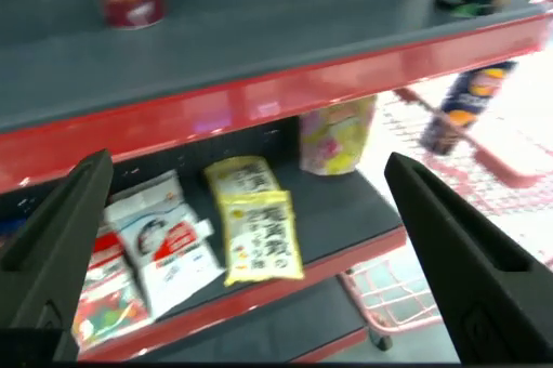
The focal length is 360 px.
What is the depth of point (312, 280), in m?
0.654
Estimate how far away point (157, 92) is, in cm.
27.6
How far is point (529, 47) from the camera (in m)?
0.396
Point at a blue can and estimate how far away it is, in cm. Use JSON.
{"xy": [476, 86], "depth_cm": 59.3}
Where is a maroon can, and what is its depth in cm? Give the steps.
Location: (132, 4)
Endpoints: (101, 3), (162, 3)
Size in the image = 162 − 101 = 61 px
True size ≈ 6.3 cm
Depth = focal length × true size / size in the image = 360 × 6.3 / 61 = 37.2 cm
